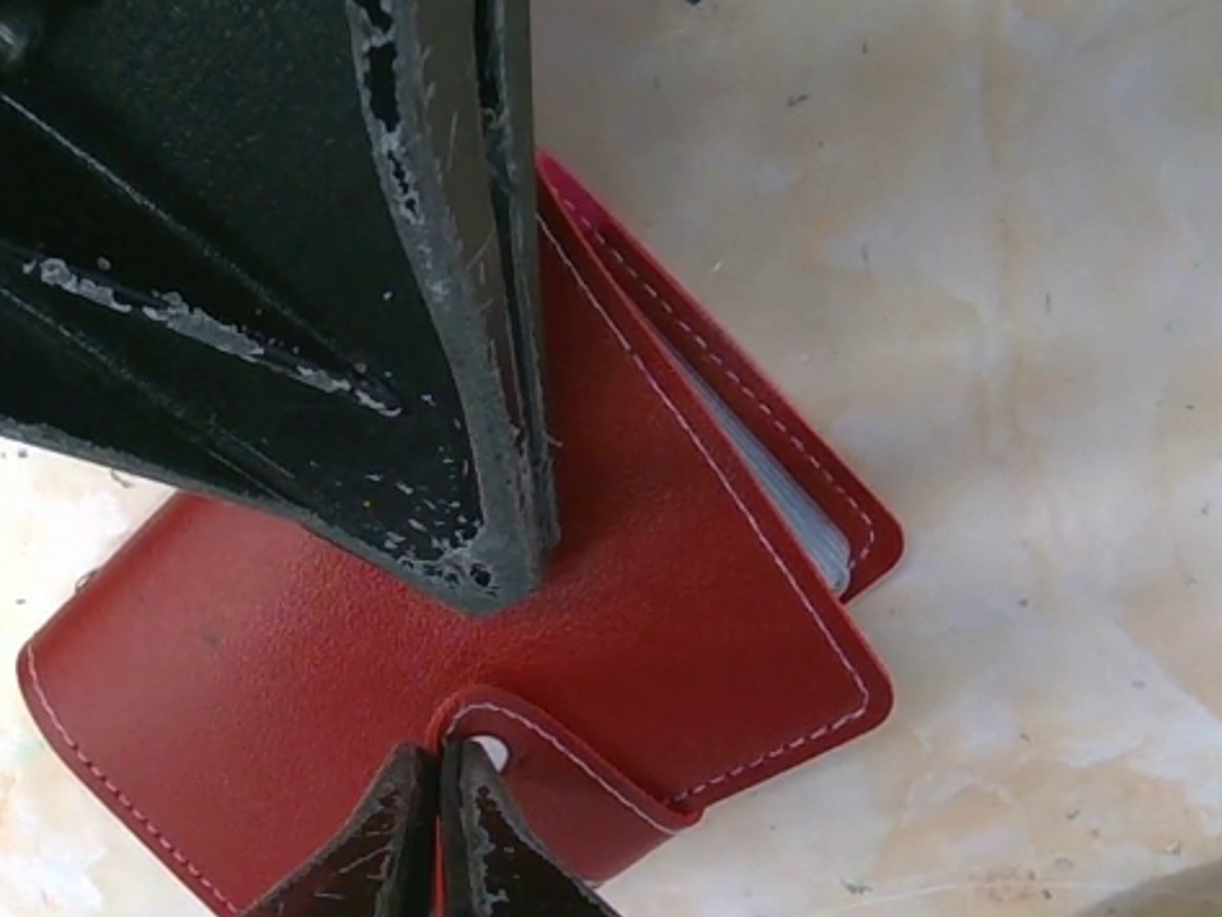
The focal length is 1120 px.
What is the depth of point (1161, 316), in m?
0.133
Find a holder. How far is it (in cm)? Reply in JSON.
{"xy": [409, 654], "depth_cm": 15.0}
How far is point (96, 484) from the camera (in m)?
0.168
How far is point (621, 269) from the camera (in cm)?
13.9
